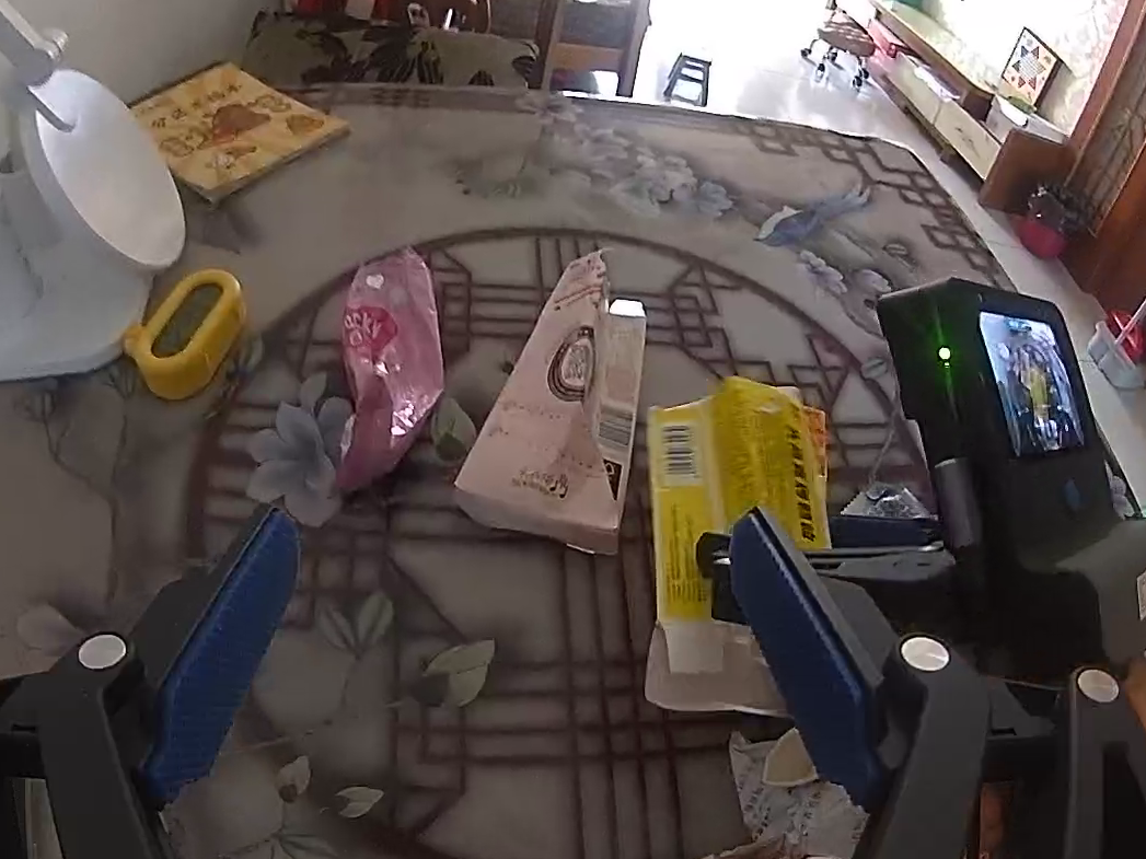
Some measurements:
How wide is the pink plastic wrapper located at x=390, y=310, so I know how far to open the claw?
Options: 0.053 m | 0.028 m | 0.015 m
0.053 m
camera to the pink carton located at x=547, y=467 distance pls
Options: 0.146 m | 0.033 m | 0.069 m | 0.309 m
0.309 m
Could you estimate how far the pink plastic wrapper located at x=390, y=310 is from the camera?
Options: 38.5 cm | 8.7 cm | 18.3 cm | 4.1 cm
38.5 cm
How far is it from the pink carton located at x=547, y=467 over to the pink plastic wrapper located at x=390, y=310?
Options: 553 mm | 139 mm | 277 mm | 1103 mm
139 mm
